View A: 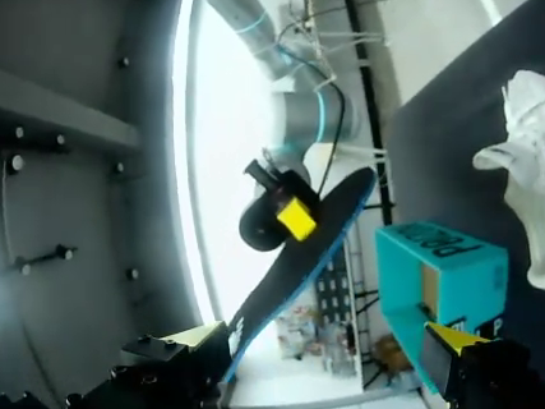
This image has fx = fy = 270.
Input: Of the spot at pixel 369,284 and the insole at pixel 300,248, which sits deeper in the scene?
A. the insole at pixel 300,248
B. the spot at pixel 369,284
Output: B
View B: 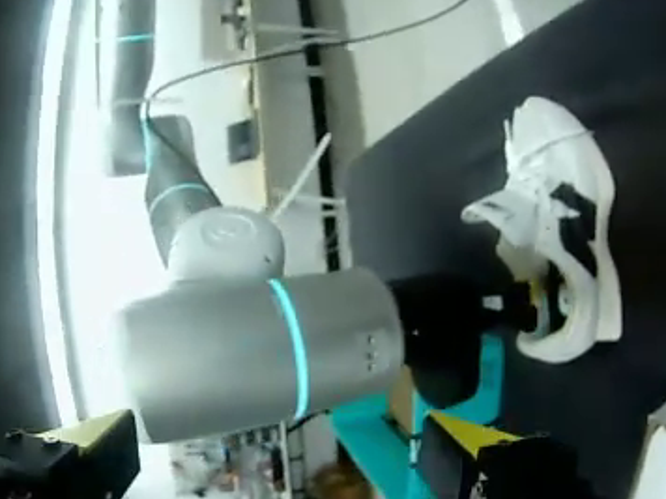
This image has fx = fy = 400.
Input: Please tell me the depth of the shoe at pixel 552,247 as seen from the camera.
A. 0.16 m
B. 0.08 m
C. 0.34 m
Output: C
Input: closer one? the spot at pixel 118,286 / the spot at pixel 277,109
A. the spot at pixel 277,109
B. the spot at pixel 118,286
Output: B
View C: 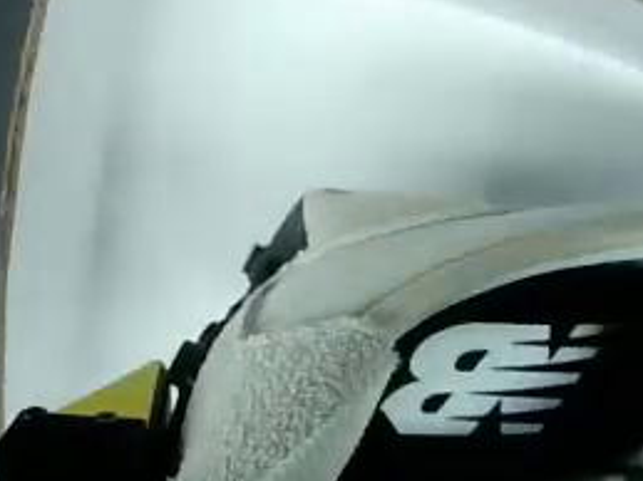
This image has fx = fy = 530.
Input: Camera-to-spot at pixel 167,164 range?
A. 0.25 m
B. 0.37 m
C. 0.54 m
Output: A
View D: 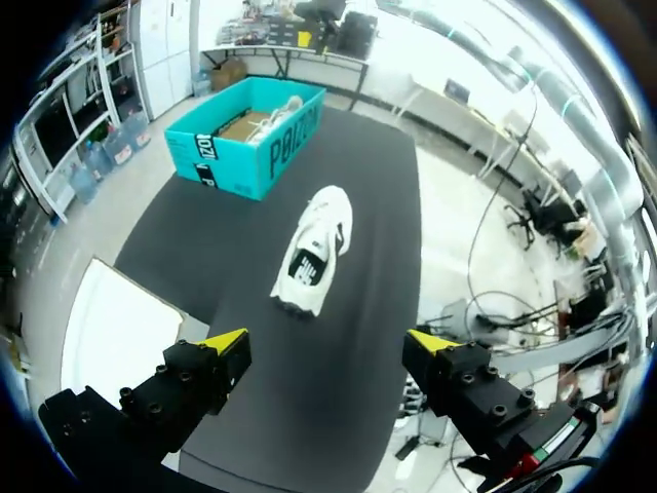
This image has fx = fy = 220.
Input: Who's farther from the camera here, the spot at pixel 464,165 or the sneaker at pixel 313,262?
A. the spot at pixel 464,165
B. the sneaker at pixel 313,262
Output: A
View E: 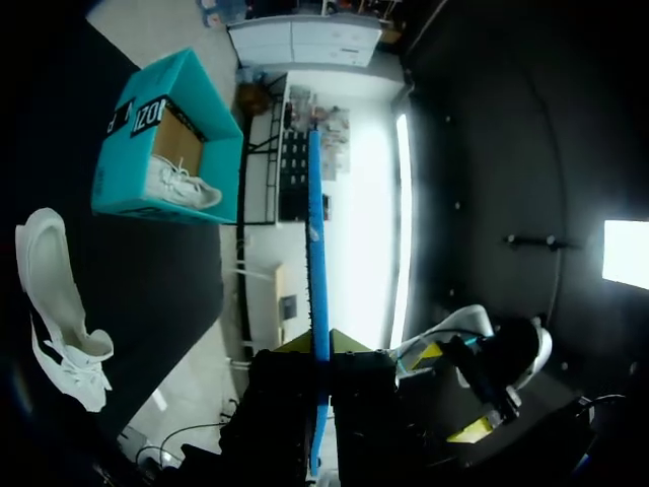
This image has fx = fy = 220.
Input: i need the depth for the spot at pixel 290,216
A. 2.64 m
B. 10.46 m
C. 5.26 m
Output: A
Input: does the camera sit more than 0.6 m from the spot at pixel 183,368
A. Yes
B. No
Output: A
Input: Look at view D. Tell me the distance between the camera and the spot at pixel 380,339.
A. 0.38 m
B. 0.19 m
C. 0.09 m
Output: A
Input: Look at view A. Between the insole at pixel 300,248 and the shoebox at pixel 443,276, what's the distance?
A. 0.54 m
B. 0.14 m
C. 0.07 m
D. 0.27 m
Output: D
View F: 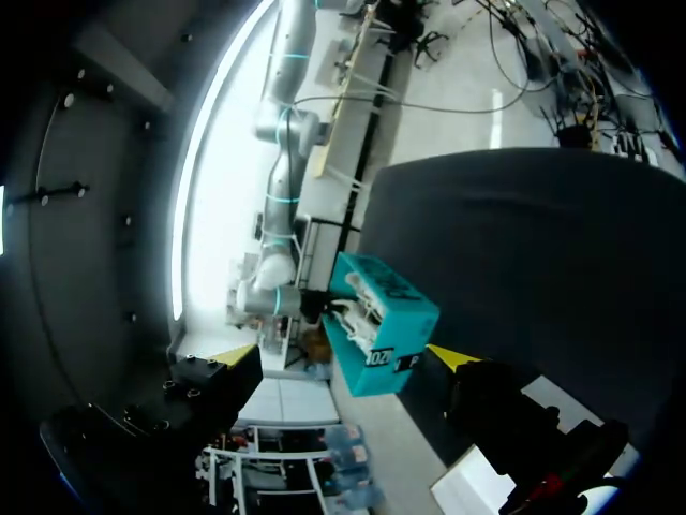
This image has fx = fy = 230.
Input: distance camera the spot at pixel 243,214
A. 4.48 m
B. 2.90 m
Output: B
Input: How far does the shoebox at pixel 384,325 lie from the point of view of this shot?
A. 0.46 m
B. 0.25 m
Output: A
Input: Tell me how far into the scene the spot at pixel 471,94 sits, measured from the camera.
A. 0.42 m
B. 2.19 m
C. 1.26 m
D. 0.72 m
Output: C
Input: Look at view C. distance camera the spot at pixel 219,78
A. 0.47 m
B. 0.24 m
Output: B
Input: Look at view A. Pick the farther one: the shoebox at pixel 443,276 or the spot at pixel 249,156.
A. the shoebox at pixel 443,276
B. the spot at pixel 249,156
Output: B
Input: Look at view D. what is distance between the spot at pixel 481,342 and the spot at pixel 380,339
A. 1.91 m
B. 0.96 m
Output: B
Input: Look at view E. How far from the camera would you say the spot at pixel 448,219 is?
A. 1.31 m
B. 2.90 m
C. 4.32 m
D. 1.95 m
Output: B
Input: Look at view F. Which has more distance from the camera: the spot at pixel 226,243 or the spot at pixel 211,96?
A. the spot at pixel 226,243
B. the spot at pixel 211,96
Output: A
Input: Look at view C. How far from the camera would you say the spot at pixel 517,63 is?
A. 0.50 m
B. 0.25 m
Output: B
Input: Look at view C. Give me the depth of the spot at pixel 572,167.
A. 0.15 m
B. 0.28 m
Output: B
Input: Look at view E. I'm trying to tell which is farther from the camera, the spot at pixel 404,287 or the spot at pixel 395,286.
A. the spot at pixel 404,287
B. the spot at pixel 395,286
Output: B
